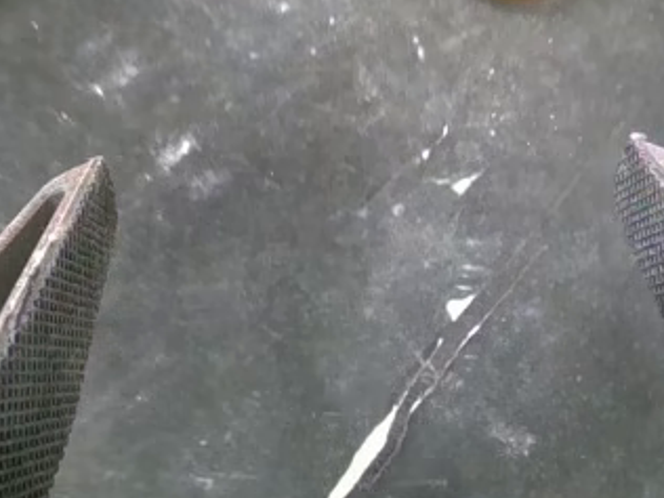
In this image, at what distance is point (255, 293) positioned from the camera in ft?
0.757

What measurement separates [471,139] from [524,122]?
2.5 cm

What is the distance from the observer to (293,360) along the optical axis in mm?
229

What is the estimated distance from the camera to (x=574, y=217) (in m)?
0.266

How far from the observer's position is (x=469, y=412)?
0.238 metres

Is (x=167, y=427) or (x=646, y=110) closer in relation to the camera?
(x=167, y=427)

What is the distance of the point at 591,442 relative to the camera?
0.804 feet

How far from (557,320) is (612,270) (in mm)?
32

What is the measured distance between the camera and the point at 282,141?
0.245 meters

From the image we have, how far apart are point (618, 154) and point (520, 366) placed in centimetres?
10.0

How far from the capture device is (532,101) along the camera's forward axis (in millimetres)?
274

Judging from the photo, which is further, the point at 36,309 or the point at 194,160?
the point at 194,160

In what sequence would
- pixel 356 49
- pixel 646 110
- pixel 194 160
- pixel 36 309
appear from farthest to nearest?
1. pixel 646 110
2. pixel 356 49
3. pixel 194 160
4. pixel 36 309

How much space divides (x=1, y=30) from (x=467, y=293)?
0.191 meters

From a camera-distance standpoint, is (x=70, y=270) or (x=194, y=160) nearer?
(x=70, y=270)

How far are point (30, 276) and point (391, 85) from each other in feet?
0.631

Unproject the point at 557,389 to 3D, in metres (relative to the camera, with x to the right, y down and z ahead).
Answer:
(0.080, 0.049, 0.247)

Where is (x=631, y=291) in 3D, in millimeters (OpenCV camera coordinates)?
(114, 16, 264)

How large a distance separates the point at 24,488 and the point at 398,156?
0.190 m

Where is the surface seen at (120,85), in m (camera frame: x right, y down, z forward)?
(-0.075, -0.058, 0.236)

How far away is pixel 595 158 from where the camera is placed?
27.4 cm

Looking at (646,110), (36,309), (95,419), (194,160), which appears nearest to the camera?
(36,309)

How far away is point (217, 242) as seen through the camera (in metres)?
0.231
